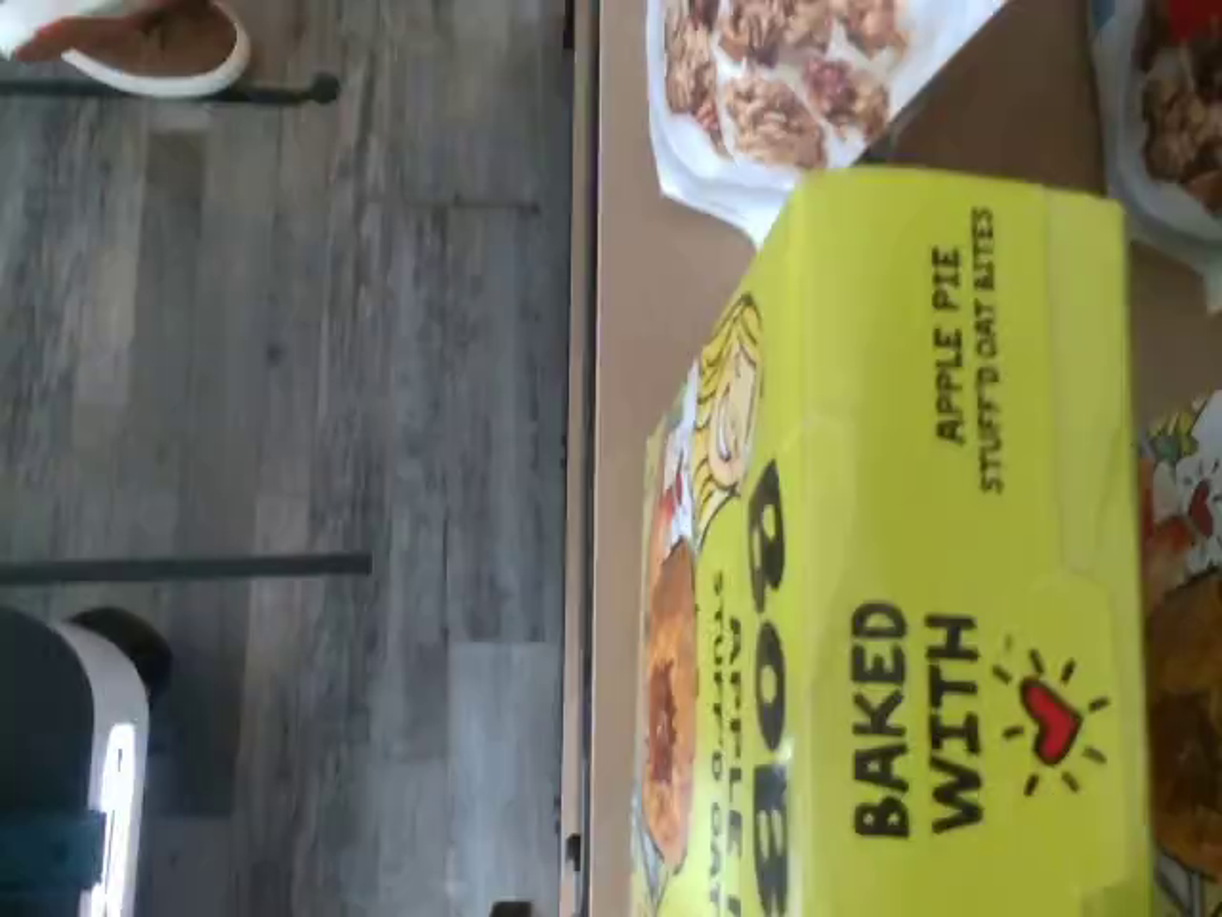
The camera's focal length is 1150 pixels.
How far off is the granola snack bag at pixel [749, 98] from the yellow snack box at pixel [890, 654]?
~16.7 centimetres.

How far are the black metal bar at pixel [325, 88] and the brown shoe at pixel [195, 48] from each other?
~12.0 centimetres.

